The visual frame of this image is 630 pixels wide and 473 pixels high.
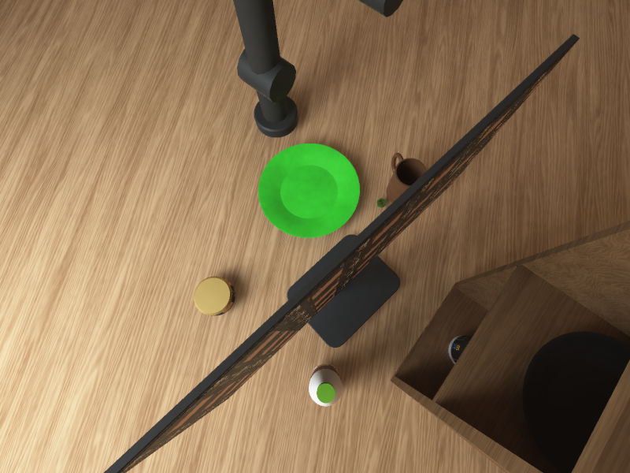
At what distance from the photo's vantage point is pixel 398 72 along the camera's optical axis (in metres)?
0.925

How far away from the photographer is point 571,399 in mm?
448

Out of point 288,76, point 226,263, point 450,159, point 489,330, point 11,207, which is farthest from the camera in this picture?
point 11,207

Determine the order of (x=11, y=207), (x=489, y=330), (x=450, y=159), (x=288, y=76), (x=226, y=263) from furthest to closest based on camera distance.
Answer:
1. (x=11, y=207)
2. (x=226, y=263)
3. (x=288, y=76)
4. (x=489, y=330)
5. (x=450, y=159)

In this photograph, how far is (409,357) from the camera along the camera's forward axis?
0.721 meters

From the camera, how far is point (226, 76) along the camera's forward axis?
3.072ft

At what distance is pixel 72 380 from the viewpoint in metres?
0.738

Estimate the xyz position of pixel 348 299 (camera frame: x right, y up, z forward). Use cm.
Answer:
(7.5, -14.1, 75.9)

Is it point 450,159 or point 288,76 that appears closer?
point 450,159

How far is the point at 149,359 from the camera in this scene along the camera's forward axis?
0.746m

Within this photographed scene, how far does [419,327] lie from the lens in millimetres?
749

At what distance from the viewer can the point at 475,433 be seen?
32.8cm

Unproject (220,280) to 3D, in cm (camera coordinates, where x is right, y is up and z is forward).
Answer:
(-20.8, -9.7, 75.2)

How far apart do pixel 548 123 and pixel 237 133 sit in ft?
2.628

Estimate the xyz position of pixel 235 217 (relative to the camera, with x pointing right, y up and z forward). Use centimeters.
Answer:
(-19.2, 4.5, 82.7)

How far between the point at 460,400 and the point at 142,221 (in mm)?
764

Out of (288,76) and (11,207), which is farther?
(11,207)

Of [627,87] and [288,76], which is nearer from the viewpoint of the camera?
[288,76]

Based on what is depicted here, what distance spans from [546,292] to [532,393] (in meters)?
0.141

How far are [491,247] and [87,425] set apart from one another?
96.4 centimetres

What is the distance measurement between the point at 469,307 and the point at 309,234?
1.273 ft

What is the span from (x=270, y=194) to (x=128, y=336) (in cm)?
45.2

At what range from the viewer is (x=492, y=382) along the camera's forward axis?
18.10 inches
